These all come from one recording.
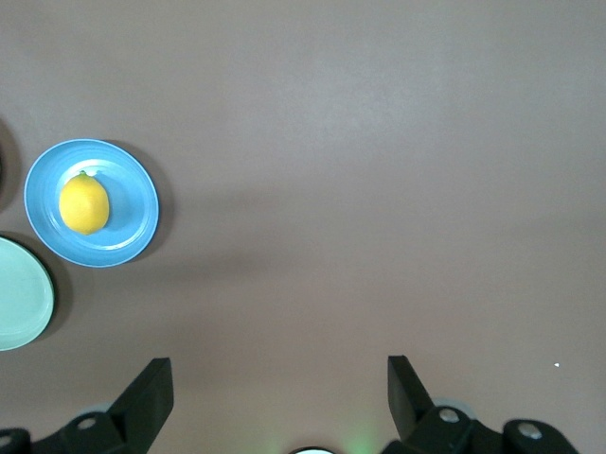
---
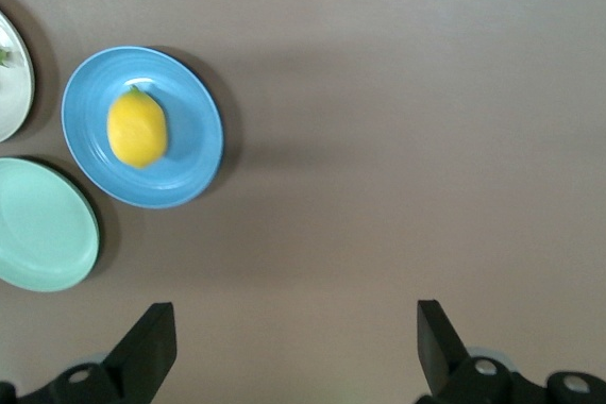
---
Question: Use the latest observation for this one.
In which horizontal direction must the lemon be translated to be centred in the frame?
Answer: Right.

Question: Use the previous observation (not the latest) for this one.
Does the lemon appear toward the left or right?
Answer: Left.

